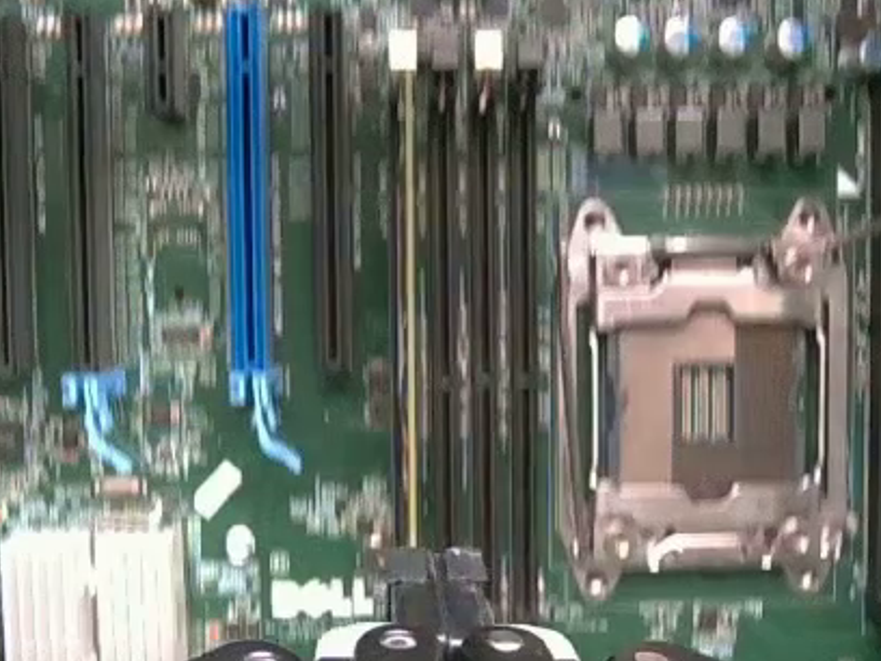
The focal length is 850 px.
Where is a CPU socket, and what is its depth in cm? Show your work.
Position in the image: (700, 368)
Endpoints: (698, 238), (705, 569)
Size in pixels = sqrt((705 - 698)**2 + (569 - 238)**2) = 331 px
Physical size ~ 8.4 cm
Depth = focal length * physical size / size in pixels = 850 * 8.4 / 331 = 21.6 cm
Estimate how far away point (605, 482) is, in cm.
21.6
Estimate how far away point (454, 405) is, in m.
0.216
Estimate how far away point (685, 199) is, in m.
0.217
